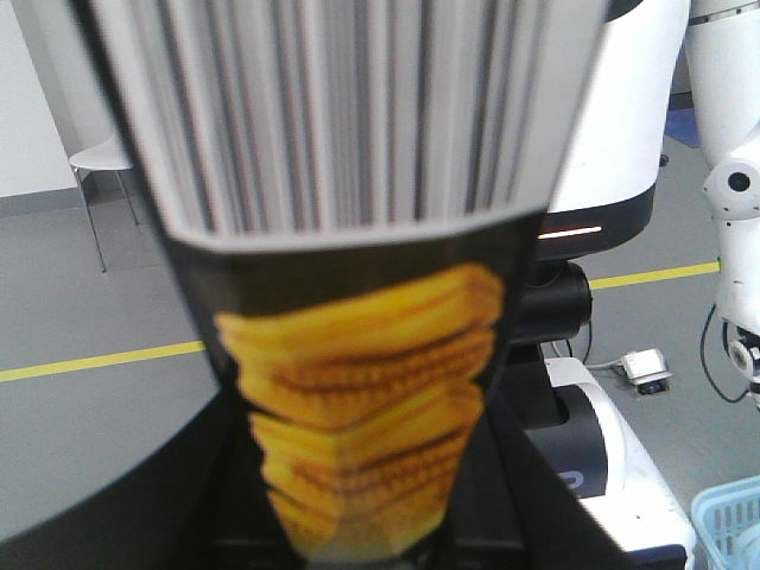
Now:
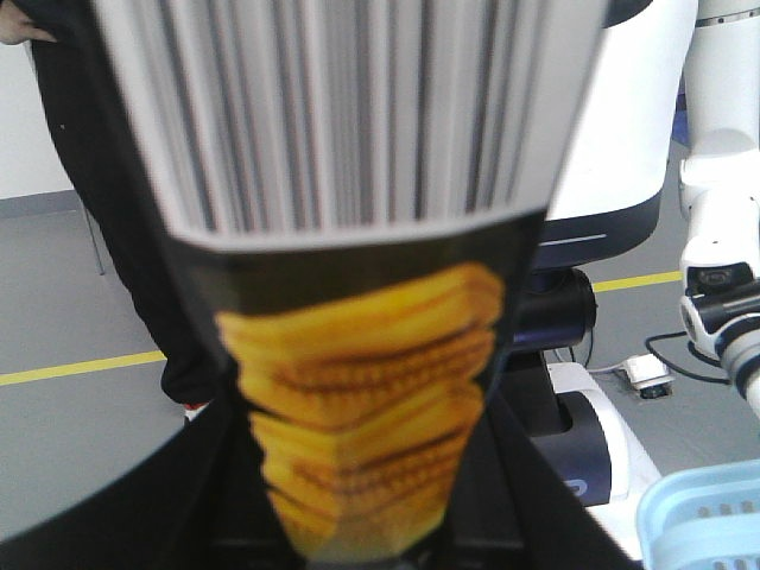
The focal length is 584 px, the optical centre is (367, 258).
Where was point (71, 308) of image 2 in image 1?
[73, 305]
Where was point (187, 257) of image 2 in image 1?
on the gripper
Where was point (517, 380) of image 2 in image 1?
[515, 374]
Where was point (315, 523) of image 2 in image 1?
moved
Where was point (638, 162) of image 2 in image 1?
[632, 156]
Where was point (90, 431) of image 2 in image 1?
[92, 426]
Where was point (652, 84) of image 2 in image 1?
[646, 80]
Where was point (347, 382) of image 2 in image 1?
moved
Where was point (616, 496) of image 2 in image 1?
[612, 489]
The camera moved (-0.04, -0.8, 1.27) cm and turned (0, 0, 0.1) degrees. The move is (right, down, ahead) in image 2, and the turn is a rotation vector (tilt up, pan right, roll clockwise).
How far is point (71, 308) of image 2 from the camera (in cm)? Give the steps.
Match in image 1: (73, 305)
Lens distortion: small
Without the rotation = (73, 305) rotated by (0, 0, -0.1) degrees = (73, 306)
Disparity in x = 73 - 71 = 2 px, too small to triangulate
Depth by eye ~ 228.5 cm
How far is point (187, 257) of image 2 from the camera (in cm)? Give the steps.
Match in image 1: it moves with the camera, so can't triangulate
Depth by eye ~ 6.0 cm
